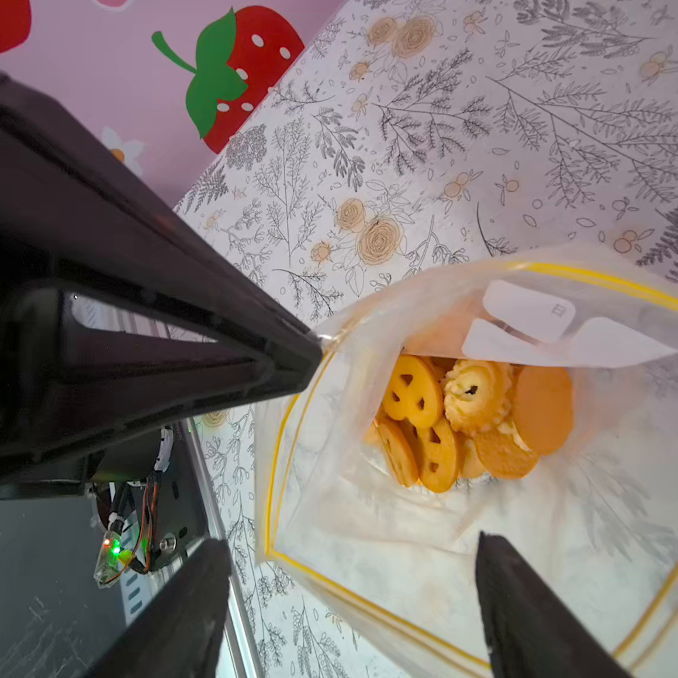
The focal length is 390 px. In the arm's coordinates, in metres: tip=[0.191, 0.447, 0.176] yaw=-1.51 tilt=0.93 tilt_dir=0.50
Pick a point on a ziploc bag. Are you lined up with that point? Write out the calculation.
Ziploc bag: at (639, 518)
Spot straight below the gripper: (487, 524)
Offset right in the image: about 0.073 m
Offset up in the image: about 0.006 m
Image right, in the arm's axes = (cos(yaw), sin(yaw)) = (cos(-1.51), sin(-1.51)) = (0.061, -0.998)
Image up, in the arm's axes = (-sin(yaw), cos(yaw)) = (0.998, 0.061)
Move = offset right * image right + offset up * image up = 0.073 * (0.061, -0.998) + 0.006 * (0.998, 0.061) = (0.010, -0.072) m
Goal = tip + move = (0.191, 0.447) + (0.010, -0.072) = (0.201, 0.375) m
Length of the move = sqrt(0.010^2 + (-0.072)^2) = 0.073 m
Lined up (within 0.02 m)? 0.073 >= 0.02, so no
